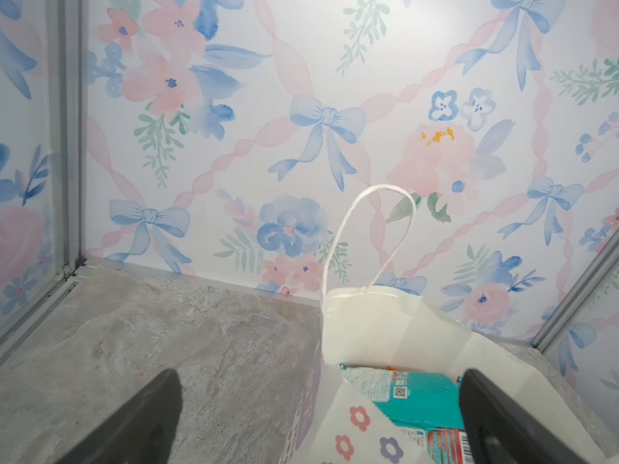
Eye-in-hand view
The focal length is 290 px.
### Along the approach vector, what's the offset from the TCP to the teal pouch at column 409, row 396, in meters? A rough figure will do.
0.10 meters

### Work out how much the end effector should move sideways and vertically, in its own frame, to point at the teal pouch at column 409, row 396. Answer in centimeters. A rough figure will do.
right by 8 centimeters, then down by 16 centimeters

